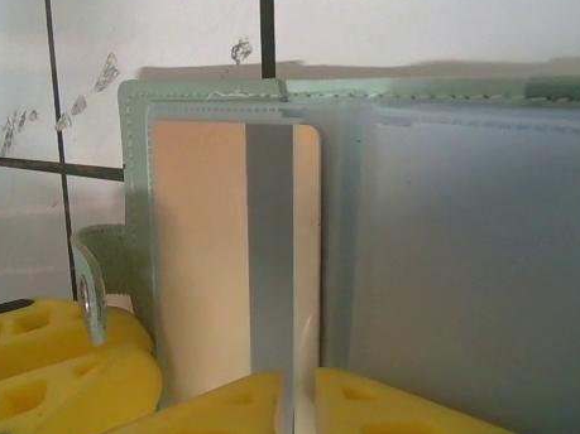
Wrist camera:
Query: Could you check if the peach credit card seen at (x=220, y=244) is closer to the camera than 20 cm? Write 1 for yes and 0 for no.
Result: 1
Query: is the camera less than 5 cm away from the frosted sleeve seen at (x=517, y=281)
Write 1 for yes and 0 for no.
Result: 0
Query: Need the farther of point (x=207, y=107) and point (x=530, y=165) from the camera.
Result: point (x=207, y=107)
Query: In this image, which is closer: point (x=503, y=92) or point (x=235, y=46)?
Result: point (x=503, y=92)
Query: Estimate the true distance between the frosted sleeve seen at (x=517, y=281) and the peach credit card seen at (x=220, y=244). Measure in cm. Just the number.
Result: 6.5
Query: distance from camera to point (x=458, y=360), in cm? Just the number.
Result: 8.5
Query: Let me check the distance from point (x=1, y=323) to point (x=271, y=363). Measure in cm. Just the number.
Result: 8.3
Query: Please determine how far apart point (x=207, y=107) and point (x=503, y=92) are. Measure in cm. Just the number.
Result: 6.6
